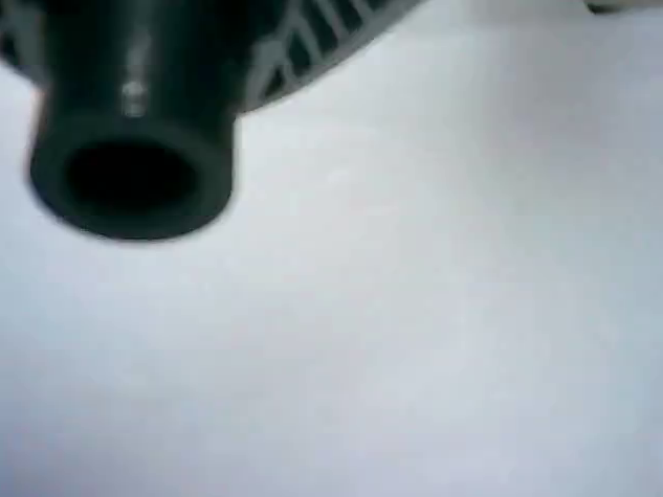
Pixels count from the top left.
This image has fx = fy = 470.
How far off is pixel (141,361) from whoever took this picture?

8.7 in

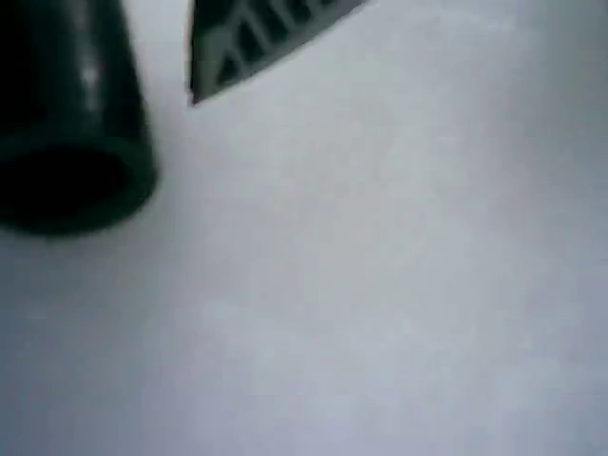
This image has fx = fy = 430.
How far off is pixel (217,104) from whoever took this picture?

4.8 in

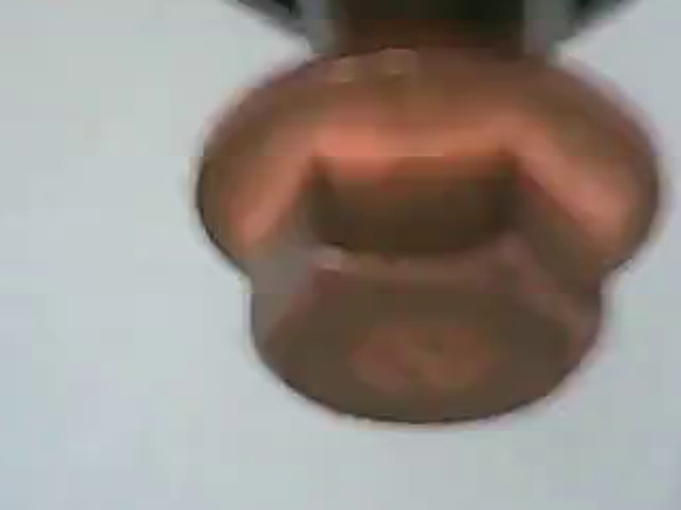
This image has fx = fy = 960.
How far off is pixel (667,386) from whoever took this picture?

10.6 in

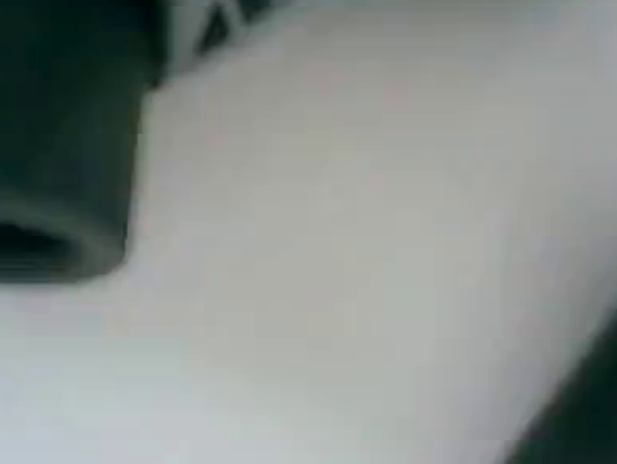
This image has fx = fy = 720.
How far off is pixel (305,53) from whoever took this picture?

5.2 in

